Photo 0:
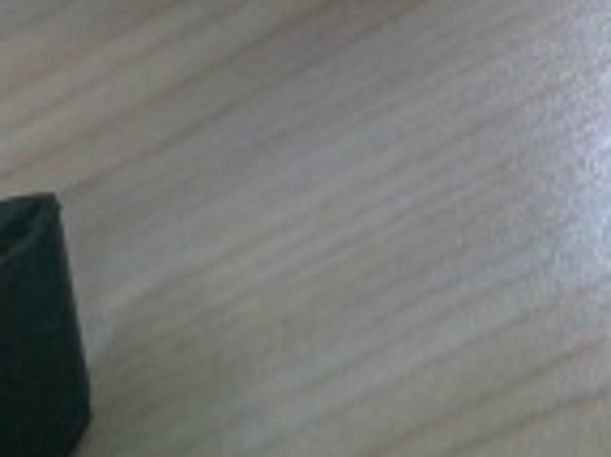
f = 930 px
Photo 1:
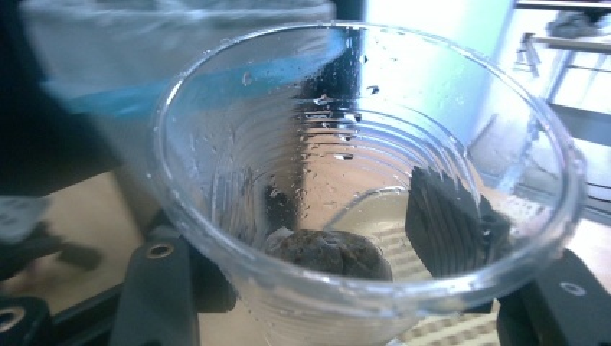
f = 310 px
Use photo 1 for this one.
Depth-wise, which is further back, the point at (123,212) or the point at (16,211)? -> The point at (123,212)
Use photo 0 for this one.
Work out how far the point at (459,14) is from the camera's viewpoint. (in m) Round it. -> About 0.13 metres
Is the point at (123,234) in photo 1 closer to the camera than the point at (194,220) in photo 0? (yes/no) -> No
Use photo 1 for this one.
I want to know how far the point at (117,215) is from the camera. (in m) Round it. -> About 0.45 metres
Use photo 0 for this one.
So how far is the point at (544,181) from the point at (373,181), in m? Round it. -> About 0.02 metres
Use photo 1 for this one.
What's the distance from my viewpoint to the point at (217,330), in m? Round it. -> About 0.30 metres
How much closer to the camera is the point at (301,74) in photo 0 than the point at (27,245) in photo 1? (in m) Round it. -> 0.18 metres
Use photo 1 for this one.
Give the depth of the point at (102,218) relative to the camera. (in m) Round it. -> About 0.44 metres
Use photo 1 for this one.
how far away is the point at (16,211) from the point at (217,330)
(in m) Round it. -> About 0.23 metres
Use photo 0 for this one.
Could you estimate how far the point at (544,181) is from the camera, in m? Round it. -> About 0.11 metres
